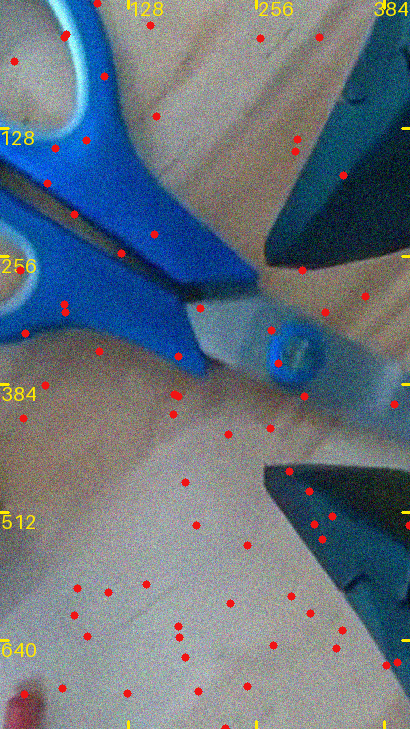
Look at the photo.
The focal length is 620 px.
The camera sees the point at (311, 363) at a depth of one hundred twenty-eight millimetres.
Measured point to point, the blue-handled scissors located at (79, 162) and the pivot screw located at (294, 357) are fifty-seven millimetres apart.
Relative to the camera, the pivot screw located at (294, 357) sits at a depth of one hundred twenty-seven millimetres.
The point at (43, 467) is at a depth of one hundred thirty-one millimetres.
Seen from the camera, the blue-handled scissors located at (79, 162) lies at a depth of one hundred twenty-five millimetres.
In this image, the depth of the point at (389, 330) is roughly one hundred thirty-two millimetres.
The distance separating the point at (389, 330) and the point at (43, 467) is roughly seventy-nine millimetres.
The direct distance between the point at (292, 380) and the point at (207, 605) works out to fifty-two millimetres.
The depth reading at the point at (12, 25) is one hundred thirty-one millimetres.
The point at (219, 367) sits one hundred thirty-two millimetres from the camera.
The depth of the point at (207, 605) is one hundred thirty-one millimetres.
